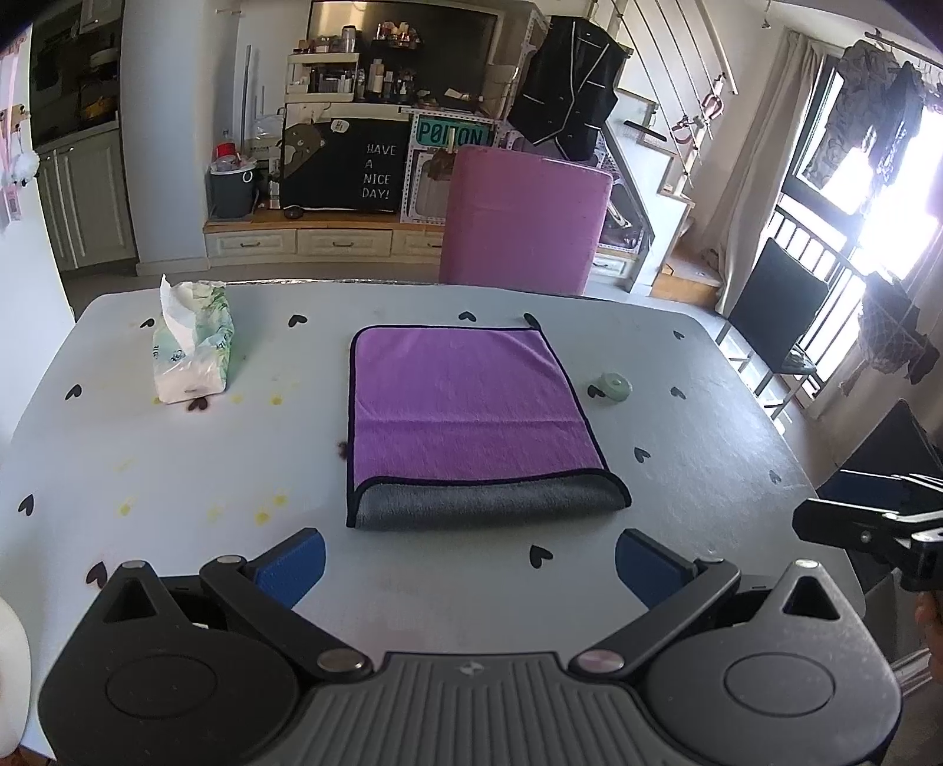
Input: Which is longer when measured in real life, the tissue pack or the purple towel at (x=470, y=426)?
Output: The purple towel.
Input: Is the purple towel at (x=470, y=426) farther from or closer to the camera than the pink cushion block at (x=525, y=216)? State which.
Output: Closer.
Input: To get the purple towel at (x=470, y=426) onto the pink cushion block at (x=525, y=216), is the required image direction down or up?
Output: Up.
Input: The tissue pack is where the pink cushion block at (x=525, y=216) has to end up. Which way does it move, left or right?
Output: Left.
Input: Okay, so there's the pink cushion block at (x=525, y=216). Is the tissue pack farther from the camera than that, or closer?
Output: Closer.
